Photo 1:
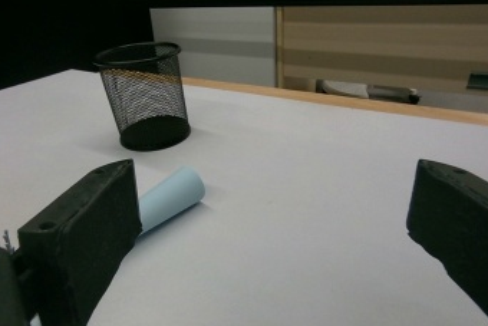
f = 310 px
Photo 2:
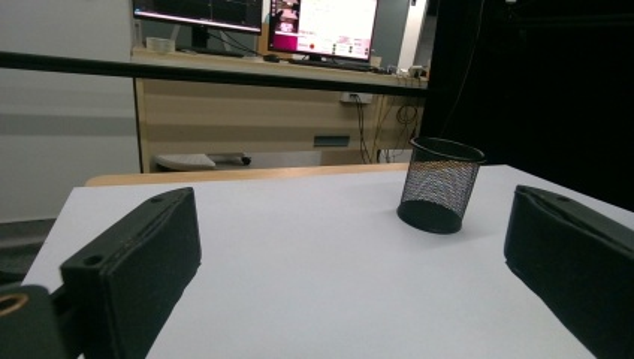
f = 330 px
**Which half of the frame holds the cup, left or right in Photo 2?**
right

